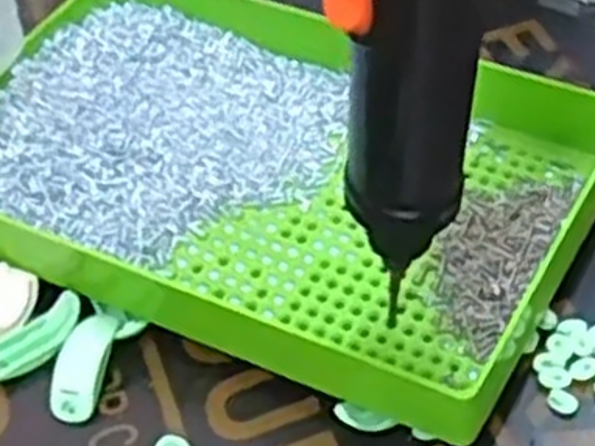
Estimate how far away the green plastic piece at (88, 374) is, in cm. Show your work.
Edges: (99, 311), (66, 424)
Physical size ≈ 4.1 cm
Apparent size = sqrt((99 - 66)^2 + (424 - 311)^2) = 118 px
Focal length ≈ 1070 px
Distance from the camera = focal length * physical size / apparent size = 1070 * 4.1 / 118 = 37.2 cm
